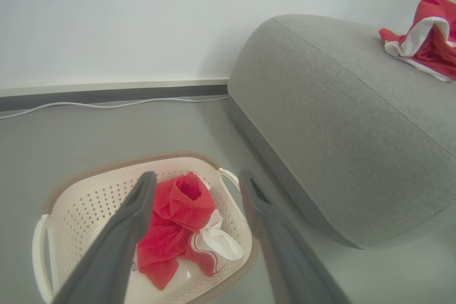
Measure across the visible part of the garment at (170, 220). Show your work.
Physical size ≈ 19.8 cm
Opposite edges: (139, 270), (198, 177)
Size in the image = √((198 - 139)² + (270 - 177)²) = 110 px
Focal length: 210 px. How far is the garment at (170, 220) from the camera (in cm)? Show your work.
Depth = focal length · physical size / size in the image = 210 · 19.8 / 110 = 37.8 cm
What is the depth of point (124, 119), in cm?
63.2
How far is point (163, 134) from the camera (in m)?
0.631
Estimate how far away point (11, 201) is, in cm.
41.7
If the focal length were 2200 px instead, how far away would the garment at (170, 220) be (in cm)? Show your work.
Depth = focal length · physical size / size in the image = 2200 · 19.8 / 110 = 396.0 cm
